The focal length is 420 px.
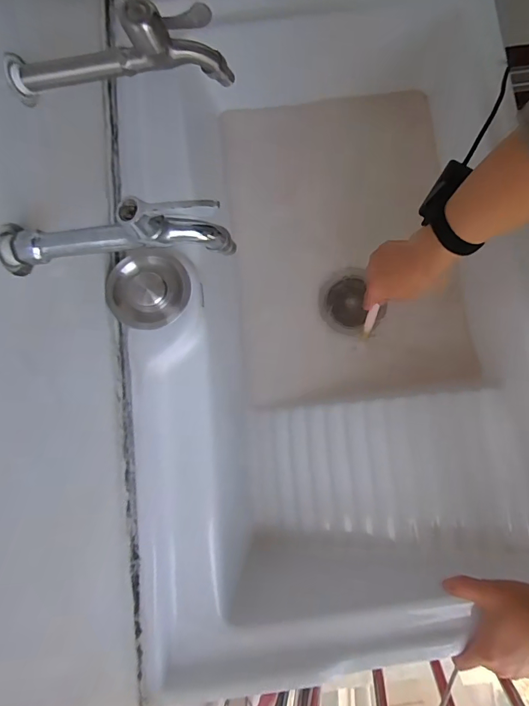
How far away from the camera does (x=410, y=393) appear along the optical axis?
1.873ft

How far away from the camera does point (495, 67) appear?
1.520 ft

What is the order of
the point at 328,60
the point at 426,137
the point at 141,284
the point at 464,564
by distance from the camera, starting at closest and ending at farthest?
the point at 141,284 < the point at 464,564 < the point at 328,60 < the point at 426,137

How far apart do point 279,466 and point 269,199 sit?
411 mm

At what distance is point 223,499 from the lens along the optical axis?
58.9 centimetres

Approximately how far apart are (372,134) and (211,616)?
70.8 cm

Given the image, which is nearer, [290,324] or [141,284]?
[141,284]

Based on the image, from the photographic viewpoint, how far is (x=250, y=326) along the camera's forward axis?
63.7 cm

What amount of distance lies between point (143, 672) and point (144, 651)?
1.7 centimetres

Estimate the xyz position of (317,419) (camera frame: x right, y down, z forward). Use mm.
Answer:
(83, 91, 632)

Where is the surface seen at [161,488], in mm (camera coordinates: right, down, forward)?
(-117, 157, 571)

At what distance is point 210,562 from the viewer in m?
0.545

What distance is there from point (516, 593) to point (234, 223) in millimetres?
590

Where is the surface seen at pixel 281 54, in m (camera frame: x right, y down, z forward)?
(0.026, -0.447, 0.575)

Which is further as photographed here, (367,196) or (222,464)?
(367,196)

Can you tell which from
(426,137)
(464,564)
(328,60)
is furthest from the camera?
(426,137)

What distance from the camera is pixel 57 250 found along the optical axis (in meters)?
0.346

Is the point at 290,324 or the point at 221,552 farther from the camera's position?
the point at 290,324

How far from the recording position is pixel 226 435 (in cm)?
61.7

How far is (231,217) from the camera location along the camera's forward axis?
65.4cm

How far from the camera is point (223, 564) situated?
21.49 inches

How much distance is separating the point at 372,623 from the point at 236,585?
0.156 m

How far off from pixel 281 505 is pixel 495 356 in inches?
14.31
